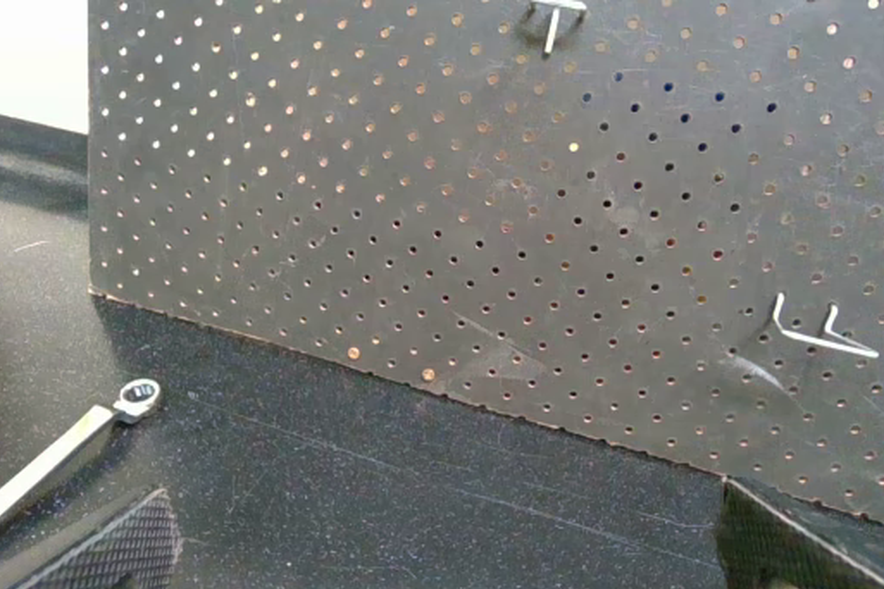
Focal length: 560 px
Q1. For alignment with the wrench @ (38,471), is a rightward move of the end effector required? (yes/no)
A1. No

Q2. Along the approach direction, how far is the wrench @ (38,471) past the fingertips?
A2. 115 mm

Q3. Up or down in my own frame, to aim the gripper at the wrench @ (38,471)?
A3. Down

